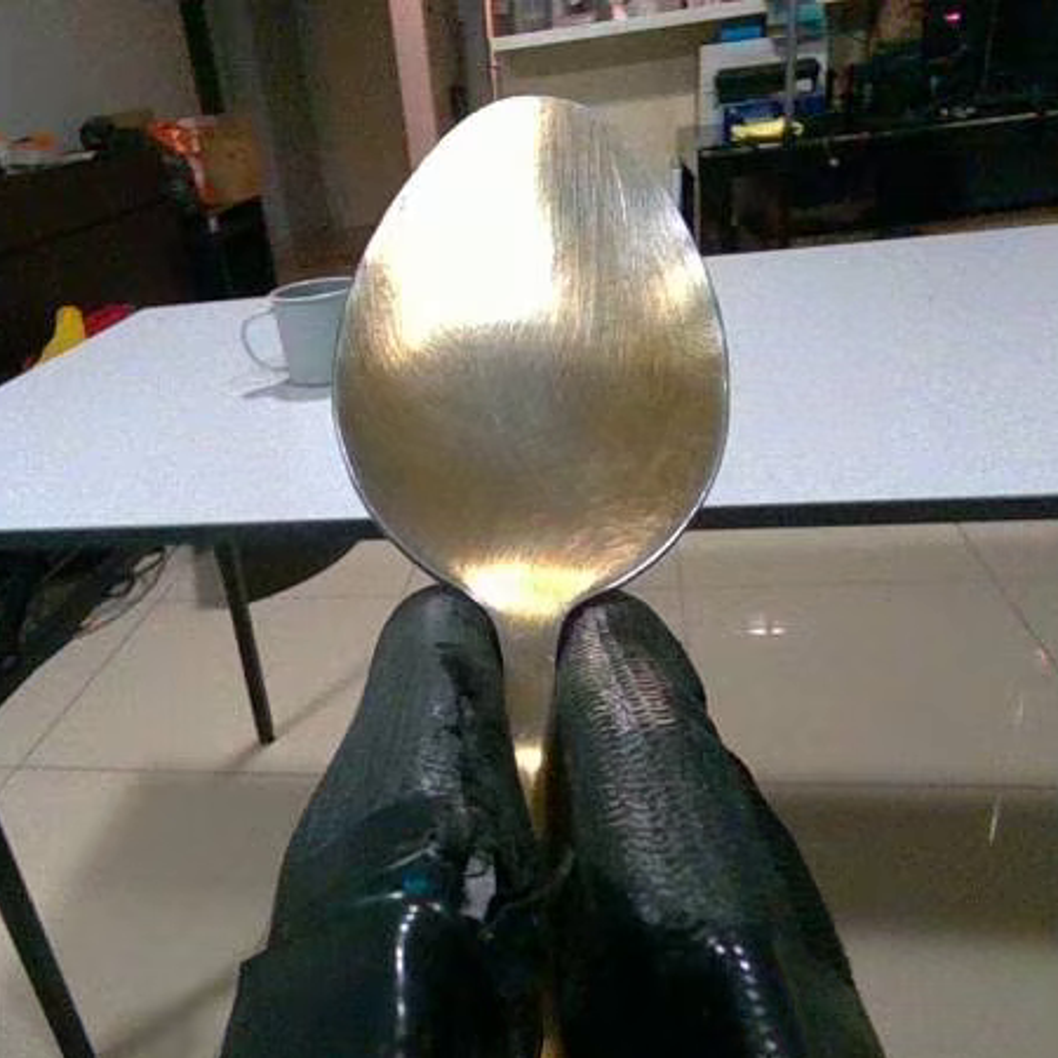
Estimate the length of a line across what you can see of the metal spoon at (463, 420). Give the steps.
True size ≈ 4.6 cm
Edge pixels: (338, 357), (683, 530)
Apparent size = √((683 − 338)² + (530 − 357)²) = 386 px
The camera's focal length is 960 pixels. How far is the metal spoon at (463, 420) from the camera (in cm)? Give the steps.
Distance = focal length × true size ÷ apparent size = 960 × 4.6 ÷ 386 = 11.4 cm
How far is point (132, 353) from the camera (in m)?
0.97
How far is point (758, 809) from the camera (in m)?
0.07
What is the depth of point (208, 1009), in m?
0.99
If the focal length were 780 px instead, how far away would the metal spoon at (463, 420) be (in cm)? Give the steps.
Distance = focal length × true size ÷ apparent size = 780 × 4.6 ÷ 386 = 9.3 cm
